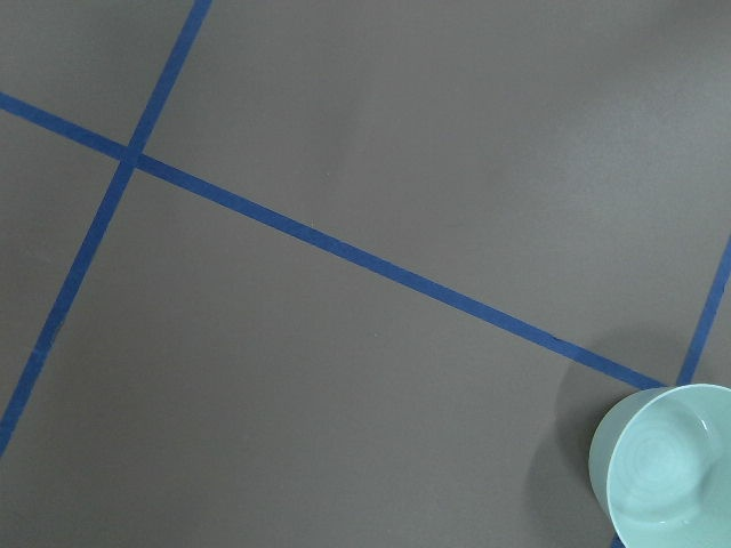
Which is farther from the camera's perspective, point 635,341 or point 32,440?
point 635,341

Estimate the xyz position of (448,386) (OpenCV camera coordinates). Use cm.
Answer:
(5.5, 7.3, 35.2)

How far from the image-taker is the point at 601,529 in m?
0.36

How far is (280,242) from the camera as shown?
346 millimetres

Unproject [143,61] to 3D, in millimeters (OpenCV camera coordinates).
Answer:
(-143, -139, 342)

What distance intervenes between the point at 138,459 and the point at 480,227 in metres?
0.27

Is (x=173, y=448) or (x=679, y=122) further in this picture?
(x=679, y=122)

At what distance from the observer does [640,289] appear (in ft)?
1.19

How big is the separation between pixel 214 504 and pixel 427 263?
20.9 cm

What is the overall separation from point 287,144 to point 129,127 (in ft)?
0.33

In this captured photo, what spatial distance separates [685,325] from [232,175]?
0.32 m

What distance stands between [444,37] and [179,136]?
18.7 cm

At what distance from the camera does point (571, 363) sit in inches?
14.10

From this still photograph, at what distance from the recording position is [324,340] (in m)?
0.35

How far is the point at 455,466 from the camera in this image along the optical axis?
0.35 m

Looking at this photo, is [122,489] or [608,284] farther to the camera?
[608,284]

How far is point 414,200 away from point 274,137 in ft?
0.33

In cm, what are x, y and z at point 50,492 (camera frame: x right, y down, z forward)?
(-19.9, 13.7, 33.4)

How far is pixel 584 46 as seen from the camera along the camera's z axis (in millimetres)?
362

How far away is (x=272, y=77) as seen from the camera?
0.35 m

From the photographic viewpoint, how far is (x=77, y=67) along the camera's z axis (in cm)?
33.9
